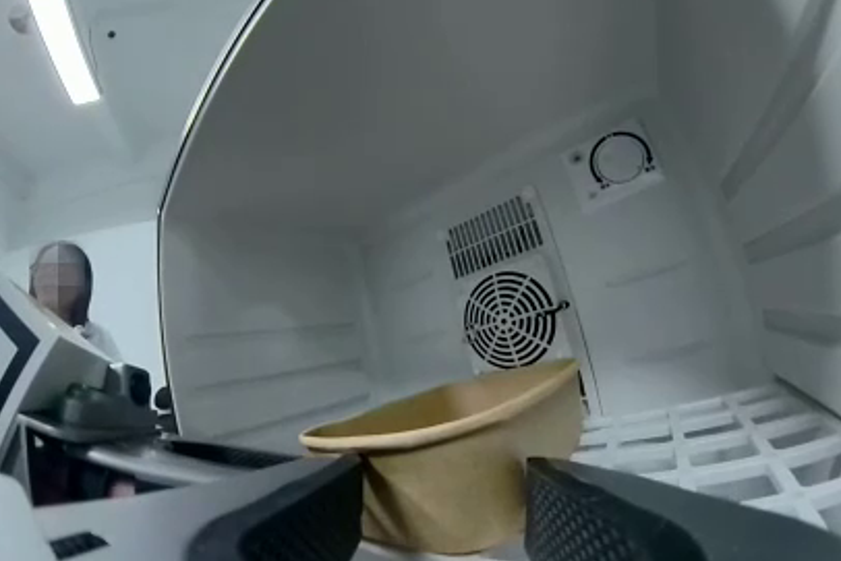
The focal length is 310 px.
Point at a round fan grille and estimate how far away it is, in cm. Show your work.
Position in the image: (510, 319)
Endpoints: (465, 319), (554, 319)
Apparent size = 554 - 465 = 89 px
Actual size: about 7.7 cm
Depth = focal length * actual size / apparent size = 310 * 7.7 / 89 = 26.8 cm
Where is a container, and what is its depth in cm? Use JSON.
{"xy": [444, 454], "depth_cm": 8.8}
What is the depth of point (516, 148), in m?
0.24
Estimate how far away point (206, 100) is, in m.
0.13
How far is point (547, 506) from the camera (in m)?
0.08
